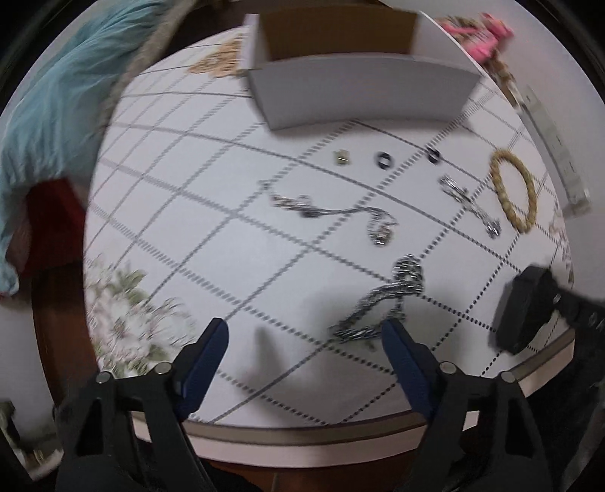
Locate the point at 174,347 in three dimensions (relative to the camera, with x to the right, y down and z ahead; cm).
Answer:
(-10.5, 7.3, 15.7)

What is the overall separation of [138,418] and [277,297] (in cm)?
20.8

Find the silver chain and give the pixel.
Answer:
(386, 303)

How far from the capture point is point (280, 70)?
11.2cm

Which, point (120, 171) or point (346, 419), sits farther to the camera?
point (120, 171)

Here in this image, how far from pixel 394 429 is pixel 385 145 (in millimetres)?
224

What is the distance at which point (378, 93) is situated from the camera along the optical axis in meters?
0.139

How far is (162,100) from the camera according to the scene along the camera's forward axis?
204 millimetres

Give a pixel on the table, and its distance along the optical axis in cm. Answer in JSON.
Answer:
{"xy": [189, 227], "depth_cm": 17.0}

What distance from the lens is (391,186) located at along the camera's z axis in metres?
0.158

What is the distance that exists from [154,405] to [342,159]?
0.183 metres

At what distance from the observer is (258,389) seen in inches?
5.79

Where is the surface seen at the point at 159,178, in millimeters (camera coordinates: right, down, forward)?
(-139, -76, 182)

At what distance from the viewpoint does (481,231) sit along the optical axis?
5.73 inches

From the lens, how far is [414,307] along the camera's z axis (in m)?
0.145

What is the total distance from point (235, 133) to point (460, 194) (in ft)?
0.649

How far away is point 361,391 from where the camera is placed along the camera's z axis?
5.51 inches

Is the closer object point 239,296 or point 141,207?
point 239,296
